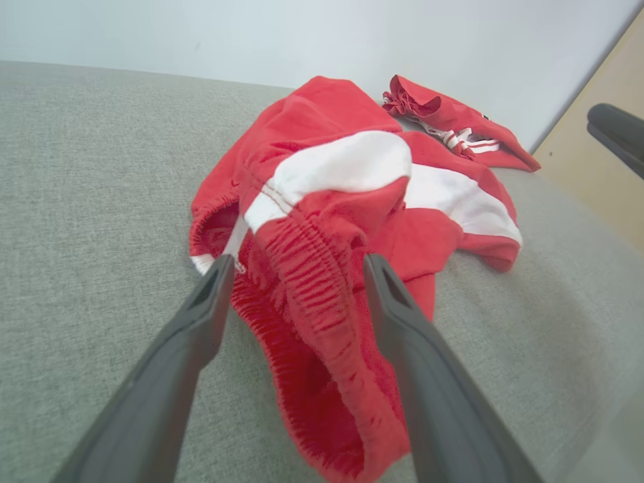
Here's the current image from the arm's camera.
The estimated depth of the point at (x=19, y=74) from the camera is 24.3 cm.
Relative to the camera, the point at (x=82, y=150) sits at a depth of 19.2 cm.
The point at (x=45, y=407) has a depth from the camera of 10.2 cm.
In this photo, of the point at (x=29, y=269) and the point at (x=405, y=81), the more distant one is the point at (x=405, y=81).
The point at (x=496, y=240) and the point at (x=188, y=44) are 51.7 cm apart.
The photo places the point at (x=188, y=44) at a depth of 49.9 cm.
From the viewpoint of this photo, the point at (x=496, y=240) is 26.3 cm away.
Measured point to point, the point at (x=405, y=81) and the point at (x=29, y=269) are 49.5 cm apart.
